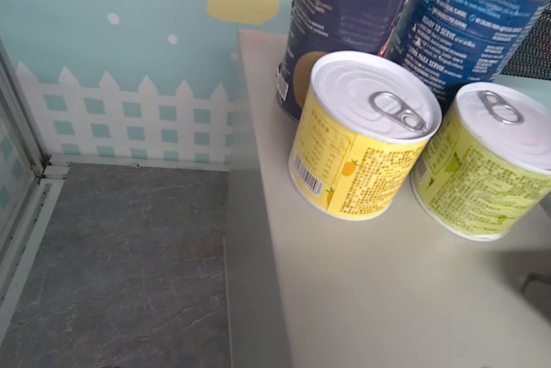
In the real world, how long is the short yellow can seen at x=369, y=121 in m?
0.097 m.
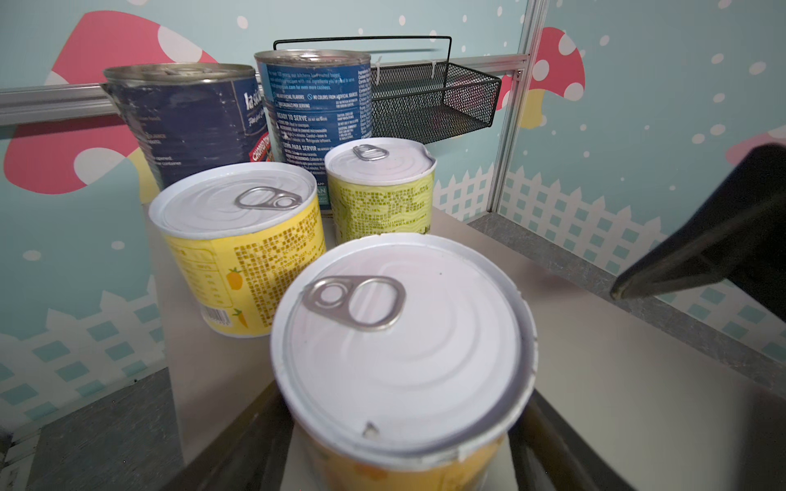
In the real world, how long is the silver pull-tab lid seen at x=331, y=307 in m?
0.030 m.
